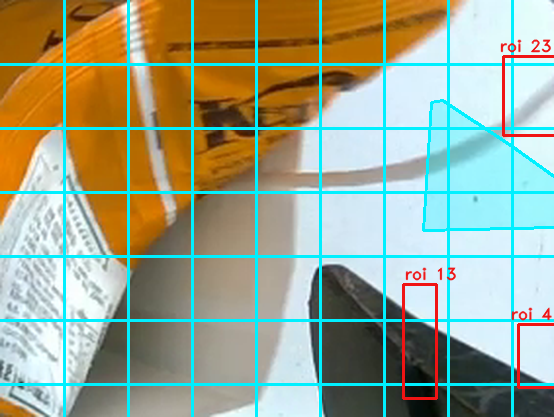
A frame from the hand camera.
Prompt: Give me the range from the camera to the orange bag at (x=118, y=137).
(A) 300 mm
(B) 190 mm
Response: (B)

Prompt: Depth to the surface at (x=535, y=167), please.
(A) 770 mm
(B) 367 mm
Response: (A)

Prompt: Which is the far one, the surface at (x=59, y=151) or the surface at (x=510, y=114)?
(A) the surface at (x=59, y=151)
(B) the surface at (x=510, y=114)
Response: (B)

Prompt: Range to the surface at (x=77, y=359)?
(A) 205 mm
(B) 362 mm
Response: (A)

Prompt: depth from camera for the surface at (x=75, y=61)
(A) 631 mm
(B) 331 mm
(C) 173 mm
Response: (C)

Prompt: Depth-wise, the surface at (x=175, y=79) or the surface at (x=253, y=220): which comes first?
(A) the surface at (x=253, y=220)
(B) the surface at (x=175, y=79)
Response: (B)

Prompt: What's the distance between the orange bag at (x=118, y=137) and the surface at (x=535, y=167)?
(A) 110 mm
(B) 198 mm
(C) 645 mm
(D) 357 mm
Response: (C)

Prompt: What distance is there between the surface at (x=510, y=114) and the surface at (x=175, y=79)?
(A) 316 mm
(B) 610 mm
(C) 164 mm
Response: (B)

